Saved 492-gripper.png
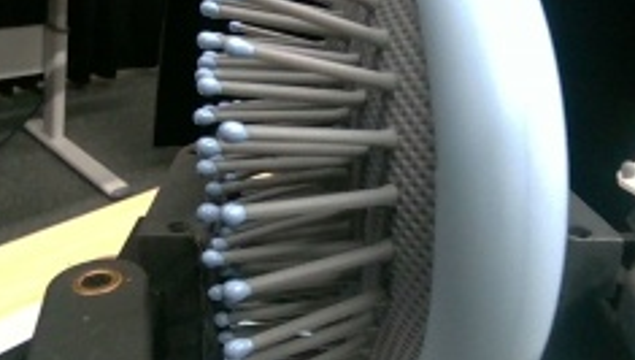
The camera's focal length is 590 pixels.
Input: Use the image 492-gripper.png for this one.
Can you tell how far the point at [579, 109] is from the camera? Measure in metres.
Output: 1.21 m
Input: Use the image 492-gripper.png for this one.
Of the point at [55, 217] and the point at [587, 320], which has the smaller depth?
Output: the point at [587, 320]
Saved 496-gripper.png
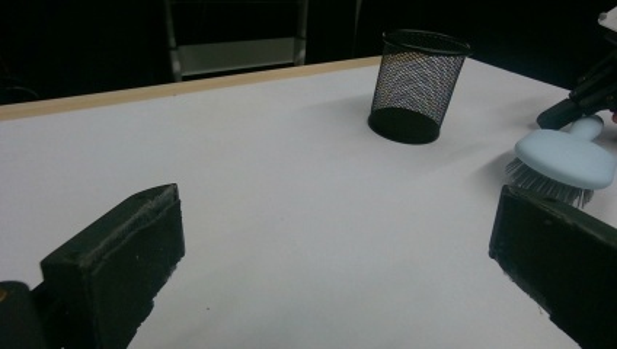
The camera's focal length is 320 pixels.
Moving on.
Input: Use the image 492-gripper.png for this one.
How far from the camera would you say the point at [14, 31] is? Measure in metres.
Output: 1.59 m
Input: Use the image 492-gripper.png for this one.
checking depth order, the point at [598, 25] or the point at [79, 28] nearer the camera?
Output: the point at [598, 25]
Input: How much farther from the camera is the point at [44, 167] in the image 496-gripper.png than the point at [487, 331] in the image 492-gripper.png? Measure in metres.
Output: 0.20 m
